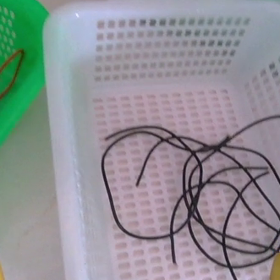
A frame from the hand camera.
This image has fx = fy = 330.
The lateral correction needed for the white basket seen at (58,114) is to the left.
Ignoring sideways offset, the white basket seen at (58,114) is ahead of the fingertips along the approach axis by 17.2 centimeters.
